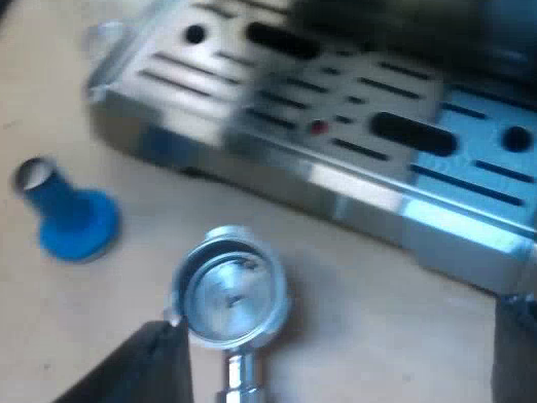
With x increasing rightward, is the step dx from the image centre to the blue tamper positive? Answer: no
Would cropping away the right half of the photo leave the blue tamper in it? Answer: yes
